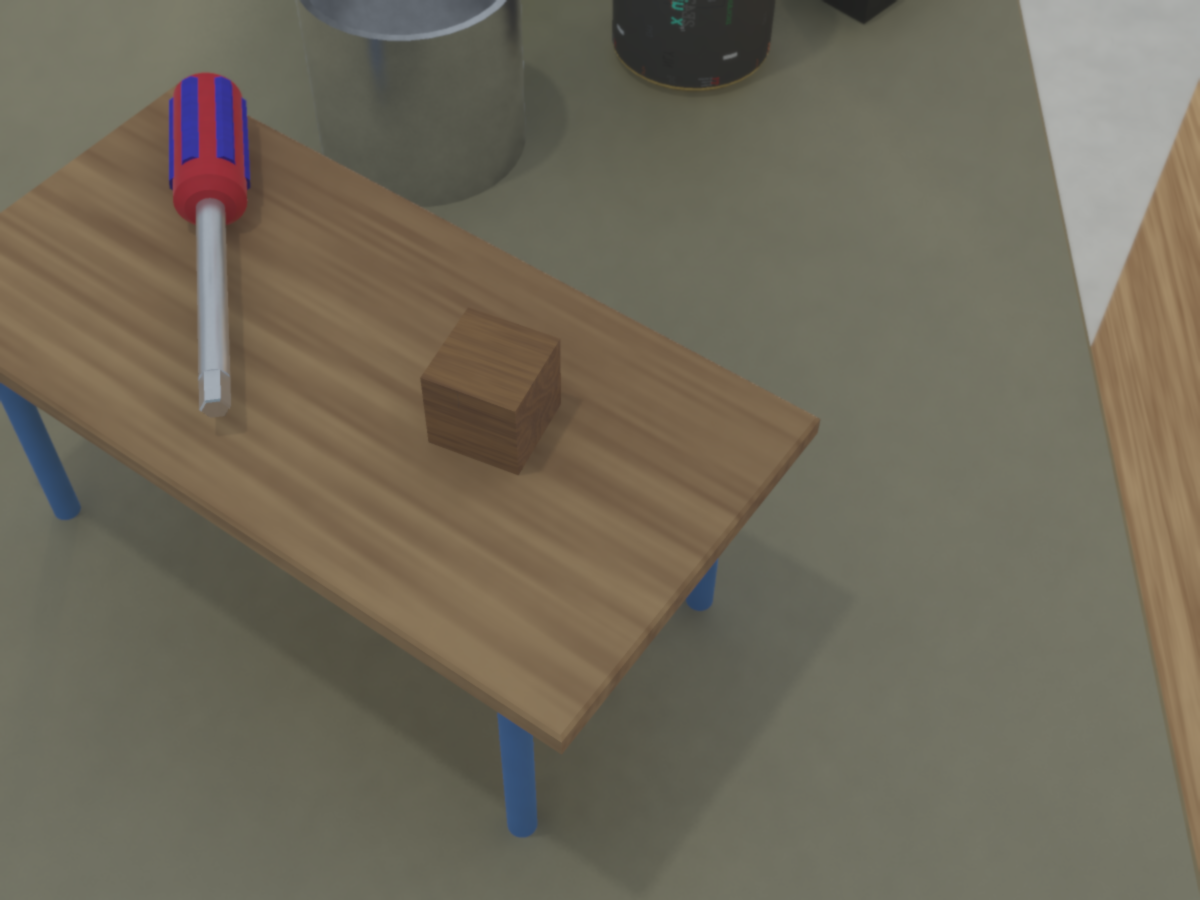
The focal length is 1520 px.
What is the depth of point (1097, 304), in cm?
172.7
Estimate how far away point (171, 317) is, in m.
0.413
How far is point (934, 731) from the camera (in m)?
0.447
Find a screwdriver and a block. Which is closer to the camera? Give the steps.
Screwdriver: pixel (210, 206), depth ≈ 41.9 cm
Block: pixel (492, 390), depth ≈ 36.6 cm
Comparison: 36.6 < 41.9
Answer: block
